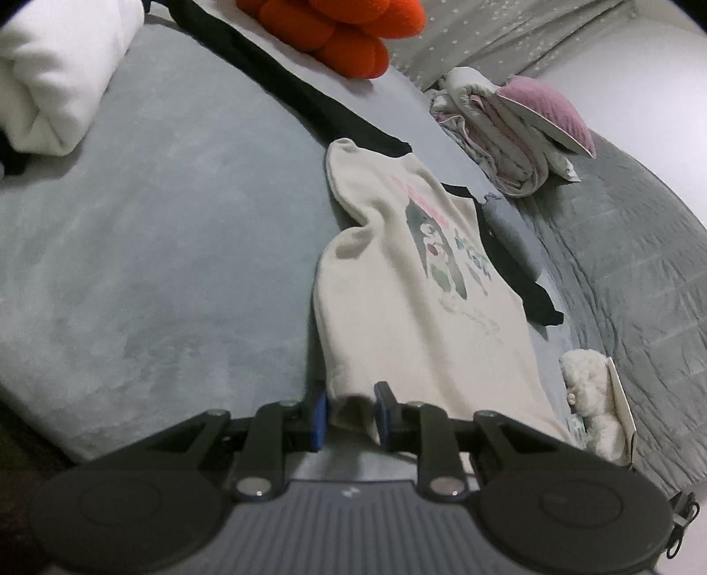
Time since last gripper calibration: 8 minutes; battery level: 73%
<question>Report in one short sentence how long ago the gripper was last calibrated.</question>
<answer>The gripper was last calibrated 8 minutes ago.</answer>
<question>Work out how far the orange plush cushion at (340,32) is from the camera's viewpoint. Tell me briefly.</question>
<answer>It's roughly 42.4 cm from the lens.</answer>
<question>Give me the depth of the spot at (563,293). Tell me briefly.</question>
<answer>The camera is 86.9 cm from the spot at (563,293).</answer>
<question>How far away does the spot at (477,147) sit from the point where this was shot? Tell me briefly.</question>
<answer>The camera is 103.9 cm from the spot at (477,147).</answer>
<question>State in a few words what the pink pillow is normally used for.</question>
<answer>Resting your head</answer>
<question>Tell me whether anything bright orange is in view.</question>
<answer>Yes, there is.</answer>
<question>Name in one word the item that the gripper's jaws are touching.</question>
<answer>Shirt</answer>
